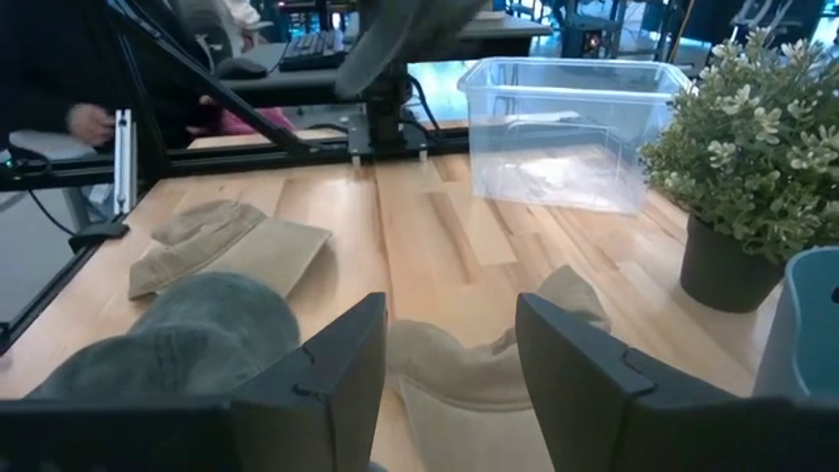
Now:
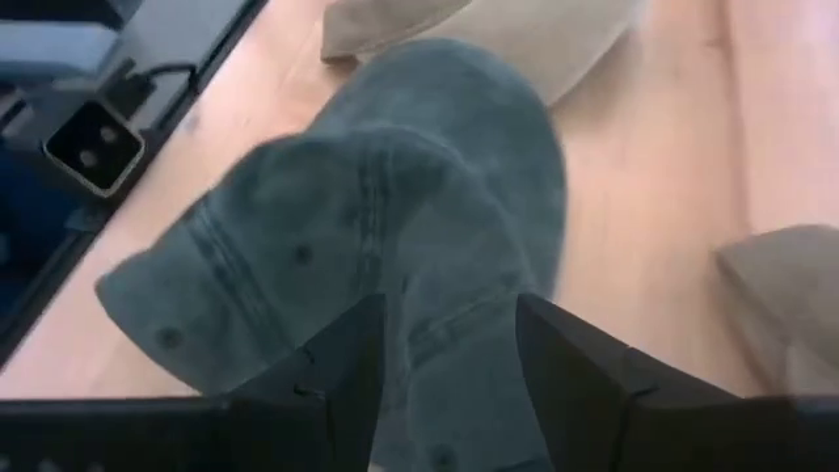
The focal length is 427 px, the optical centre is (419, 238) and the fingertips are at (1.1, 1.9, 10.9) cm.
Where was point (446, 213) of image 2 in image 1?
[214, 357]
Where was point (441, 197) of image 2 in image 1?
[208, 352]
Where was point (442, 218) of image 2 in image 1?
[212, 361]
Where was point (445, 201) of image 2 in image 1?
[211, 355]
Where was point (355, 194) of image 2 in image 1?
[154, 365]
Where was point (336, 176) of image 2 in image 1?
[139, 357]
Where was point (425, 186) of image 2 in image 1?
[197, 348]
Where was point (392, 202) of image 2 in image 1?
[179, 364]
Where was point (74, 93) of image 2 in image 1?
out of view
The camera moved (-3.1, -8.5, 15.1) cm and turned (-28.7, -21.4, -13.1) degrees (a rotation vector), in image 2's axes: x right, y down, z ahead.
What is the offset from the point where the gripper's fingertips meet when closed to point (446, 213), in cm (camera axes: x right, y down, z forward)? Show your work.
Match in image 1: (214, 357)
Lens distortion: small
Corrected for the turn = (214, 357) rotated by (28.7, 21.4, 13.1) degrees = (392, 109)
Parallax in y = 109 - 213 = -104 px
Pixels from centre = 109 - 238 = -129 px
Depth = (focal length · move down - pixels from centre · move ahead) / parallax = (427 · (-8.5) - (-129) · 15.1) / (-104) = (-3629.5 - (-1947.9)) / (-104) = -1681.6 / (-104) = 16.2 cm
Right of the camera = (x - centre x) · depth / focal length = (446 - 419) · 16.2 / 427 = 1.0 cm
Down from the camera = (y - centre y) · depth / focal length = (213 - 238) · 16.2 / 427 = -0.9 cm
Offset = (right, down, depth) - fingertips = (1.0, -0.9, 16.2) - (1.1, 1.9, 10.9) = (-0.1, -2.8, 5.3) cm
If I closed now, would that point be between the fingertips? no
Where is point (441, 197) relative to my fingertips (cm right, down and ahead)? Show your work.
Match in image 1: (208, 352)
Lens distortion: small
Corrected for the turn = (208, 352) rotated by (28.7, 21.4, 13.1) degrees = (388, 103)
Parallax in y = 103 - 197 = -94 px
Pixels from centre = 103 - 238 = -135 px
Depth = (focal length · move down - pixels from centre · move ahead) / parallax = (427 · (-8.5) - (-135) · 15.1) / (-94) = (-3629.5 - (-2038.5)) / (-94) = -1591 / (-94) = 16.9 cm
Right of the camera = (x - centre x) · depth / focal length = (441 - 419) · 16.9 / 427 = 0.9 cm
Down from the camera = (y - centre y) · depth / focal length = (197 - 238) · 16.9 / 427 = -1.6 cm
Offset = (right, down, depth) - fingertips = (0.9, -1.6, 16.9) - (1.1, 1.9, 10.9) = (-0.2, -3.5, 6.0) cm
If I closed now, would that point be between the fingertips? no
